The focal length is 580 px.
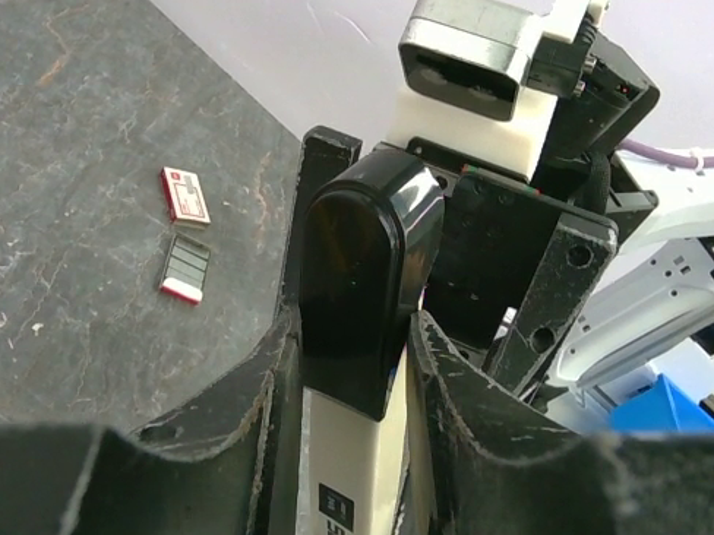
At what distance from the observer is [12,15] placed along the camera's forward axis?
1.956 feet

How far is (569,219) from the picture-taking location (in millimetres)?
200

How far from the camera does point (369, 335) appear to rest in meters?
0.136

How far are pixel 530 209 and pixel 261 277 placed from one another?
0.446 m

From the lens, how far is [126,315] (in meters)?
0.484

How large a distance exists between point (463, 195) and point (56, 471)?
195 millimetres

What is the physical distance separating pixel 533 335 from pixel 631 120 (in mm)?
144

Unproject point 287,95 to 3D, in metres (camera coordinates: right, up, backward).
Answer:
(-0.104, 0.259, -0.855)

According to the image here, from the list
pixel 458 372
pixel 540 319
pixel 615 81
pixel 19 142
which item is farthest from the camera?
pixel 19 142

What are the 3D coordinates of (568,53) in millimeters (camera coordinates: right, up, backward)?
(67, 68, -178)

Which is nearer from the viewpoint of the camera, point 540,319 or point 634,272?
point 540,319

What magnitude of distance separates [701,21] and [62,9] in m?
0.762

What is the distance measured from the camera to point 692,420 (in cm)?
92.7

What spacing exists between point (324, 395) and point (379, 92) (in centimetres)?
73.1

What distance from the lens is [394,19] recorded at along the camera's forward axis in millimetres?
767

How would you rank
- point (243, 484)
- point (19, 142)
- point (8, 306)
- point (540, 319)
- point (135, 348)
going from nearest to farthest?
point (243, 484)
point (540, 319)
point (8, 306)
point (135, 348)
point (19, 142)

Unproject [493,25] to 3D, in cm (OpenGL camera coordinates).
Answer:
(4.3, 7.6, -17.7)

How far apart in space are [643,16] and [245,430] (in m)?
0.791

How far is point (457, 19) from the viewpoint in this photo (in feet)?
0.587

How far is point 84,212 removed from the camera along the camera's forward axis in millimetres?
515

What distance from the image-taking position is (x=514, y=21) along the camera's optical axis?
176 mm

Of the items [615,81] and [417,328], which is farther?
[615,81]

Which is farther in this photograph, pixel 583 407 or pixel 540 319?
pixel 583 407
